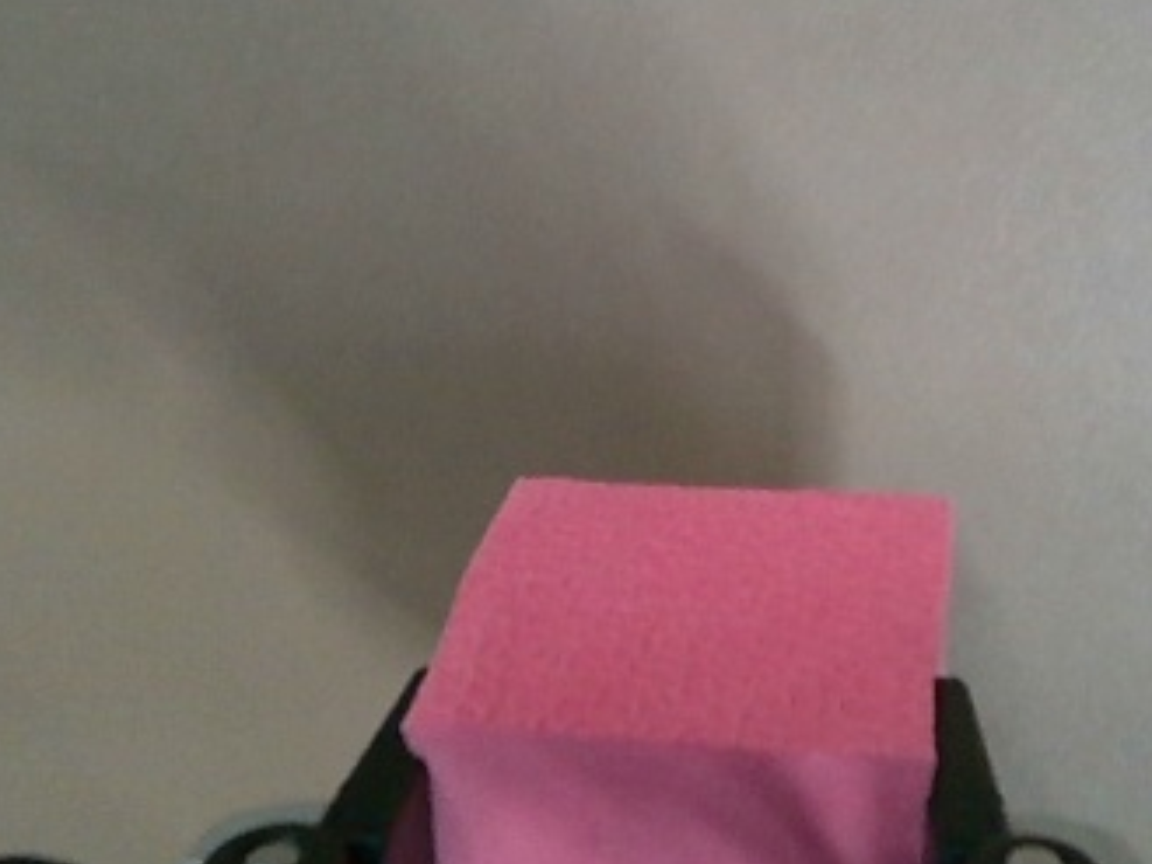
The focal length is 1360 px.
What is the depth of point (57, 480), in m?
0.227
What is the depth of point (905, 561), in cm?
16.2
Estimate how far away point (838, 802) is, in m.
0.128
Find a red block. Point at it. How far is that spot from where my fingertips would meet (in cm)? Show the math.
Where the fingertips would meet: pixel (688, 789), depth ≈ 16.4 cm
Red block: pixel (677, 771), depth ≈ 12.8 cm
Forward = object depth - fingertip depth = 12.8 - 16.4 = -3.6 cm
Right of the fingertips ≈ 0.1 cm
Down from the fingertips ≈ -1.5 cm
Total distance = sqrt(forward^2 + right^2 + down^2) = sqrt((-3.6)^2 + 0.1^2 + (-1.5)^2) = 3.9 cm
